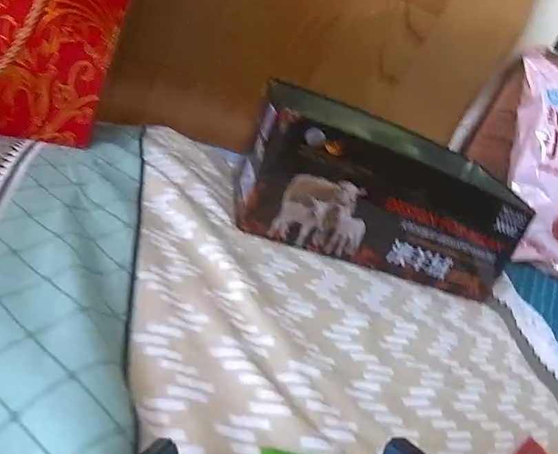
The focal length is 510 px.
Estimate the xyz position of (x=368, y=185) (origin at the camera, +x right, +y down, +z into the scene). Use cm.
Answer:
(5.7, -2.7, 32.4)

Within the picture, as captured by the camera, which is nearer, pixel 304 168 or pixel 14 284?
pixel 14 284

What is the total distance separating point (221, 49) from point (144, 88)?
0.08m

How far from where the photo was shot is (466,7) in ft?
1.50

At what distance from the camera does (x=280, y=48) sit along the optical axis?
1.537 ft

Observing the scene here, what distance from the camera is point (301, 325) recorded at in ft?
0.86

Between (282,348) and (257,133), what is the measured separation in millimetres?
173

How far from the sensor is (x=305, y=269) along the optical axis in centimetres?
31.5

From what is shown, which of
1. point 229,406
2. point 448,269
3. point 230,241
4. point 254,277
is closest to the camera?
point 229,406

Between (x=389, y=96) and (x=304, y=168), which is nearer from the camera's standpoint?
(x=304, y=168)

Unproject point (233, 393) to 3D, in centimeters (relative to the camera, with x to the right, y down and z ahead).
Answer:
(-1.9, 6.7, 20.1)

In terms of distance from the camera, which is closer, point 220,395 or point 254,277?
point 220,395

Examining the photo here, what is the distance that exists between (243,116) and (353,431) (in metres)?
0.35

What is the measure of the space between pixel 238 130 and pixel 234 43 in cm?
8.6

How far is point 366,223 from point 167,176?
14.2cm

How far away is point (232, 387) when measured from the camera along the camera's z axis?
0.668 ft

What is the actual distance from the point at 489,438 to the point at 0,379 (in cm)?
23.2

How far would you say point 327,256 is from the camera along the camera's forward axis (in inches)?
13.58

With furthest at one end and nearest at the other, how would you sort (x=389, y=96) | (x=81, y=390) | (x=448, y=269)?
(x=389, y=96), (x=448, y=269), (x=81, y=390)

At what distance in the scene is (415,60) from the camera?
1.618 ft

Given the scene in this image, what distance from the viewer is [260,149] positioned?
32.9 cm

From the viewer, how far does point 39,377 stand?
160 millimetres

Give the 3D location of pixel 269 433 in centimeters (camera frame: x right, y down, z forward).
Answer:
(-0.4, 8.0, 18.8)
